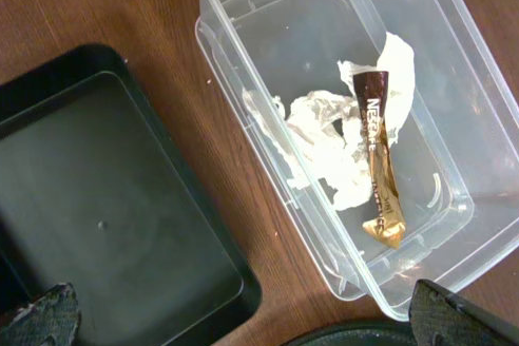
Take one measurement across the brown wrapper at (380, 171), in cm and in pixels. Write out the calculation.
Real span: about 16.9 cm
Endpoints: (374, 71), (385, 244)
Apparent span = sqrt((385 - 374)^2 + (244 - 71)^2) = 173 px
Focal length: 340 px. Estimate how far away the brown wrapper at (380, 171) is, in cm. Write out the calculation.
Depth = focal length * real span / apparent span = 340 * 16.9 / 173 = 33.2 cm
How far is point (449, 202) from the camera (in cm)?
37.6
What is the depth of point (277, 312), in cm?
34.0
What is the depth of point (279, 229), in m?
0.34
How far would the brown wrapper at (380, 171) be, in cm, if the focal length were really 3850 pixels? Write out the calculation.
Depth = focal length * real span / apparent span = 3850 * 16.9 / 173 = 376.1 cm
